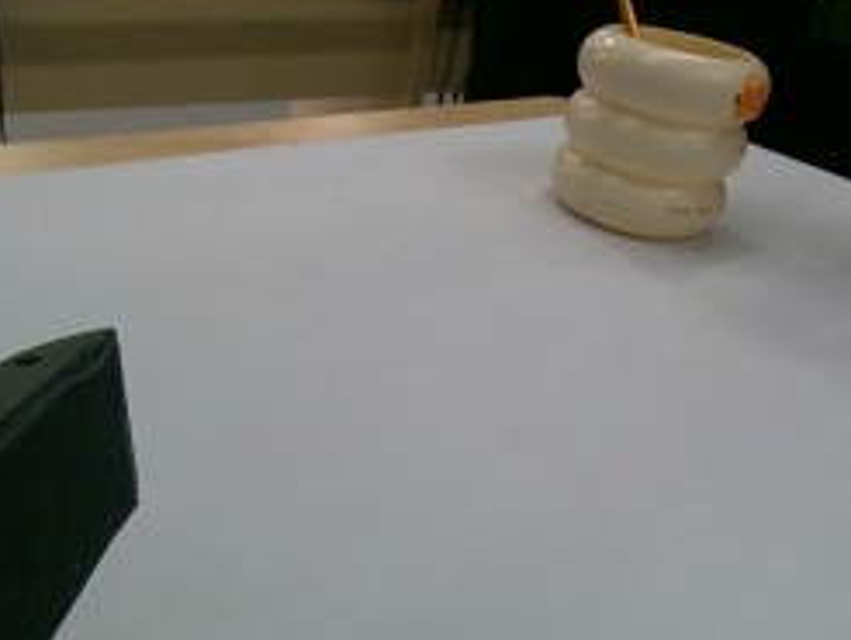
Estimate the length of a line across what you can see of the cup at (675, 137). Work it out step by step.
True size: about 9.6 cm
Edges: (565, 112), (740, 153)
Size in pixels = sqrt((740 - 565)^2 + (153 - 112)^2) = 180 px
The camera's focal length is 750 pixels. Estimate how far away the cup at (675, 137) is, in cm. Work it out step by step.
Depth = focal length * true size / size in pixels = 750 * 9.6 / 180 = 40.0 cm
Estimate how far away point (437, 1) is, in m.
1.875
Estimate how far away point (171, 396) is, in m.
0.243
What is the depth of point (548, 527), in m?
0.219
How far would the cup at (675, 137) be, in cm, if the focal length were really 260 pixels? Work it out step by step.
Depth = focal length * true size / size in pixels = 260 * 9.6 / 180 = 13.9 cm
